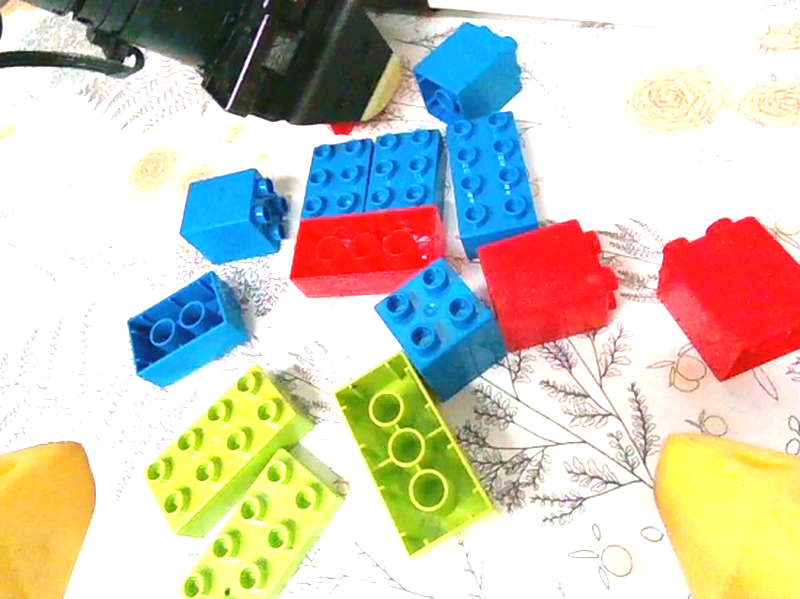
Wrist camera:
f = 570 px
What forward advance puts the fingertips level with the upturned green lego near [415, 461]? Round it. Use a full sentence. Moving straight along its axis, the tool tip reaches the level of the upturned green lego near [415, 461] after 3 inches.
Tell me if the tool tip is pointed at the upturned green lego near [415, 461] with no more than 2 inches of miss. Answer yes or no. no
